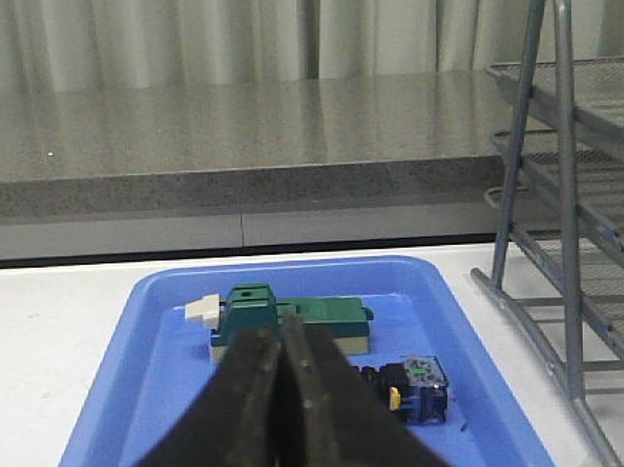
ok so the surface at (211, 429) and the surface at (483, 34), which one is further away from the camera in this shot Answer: the surface at (483, 34)
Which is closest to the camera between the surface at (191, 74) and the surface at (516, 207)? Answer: the surface at (516, 207)
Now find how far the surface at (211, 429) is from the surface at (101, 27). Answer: 1.29 metres
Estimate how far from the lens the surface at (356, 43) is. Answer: 1.27 metres
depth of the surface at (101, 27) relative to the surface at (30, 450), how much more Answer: 0.80 metres
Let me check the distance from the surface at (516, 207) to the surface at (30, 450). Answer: 0.45 metres
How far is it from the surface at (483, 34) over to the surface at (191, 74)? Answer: 0.53 metres
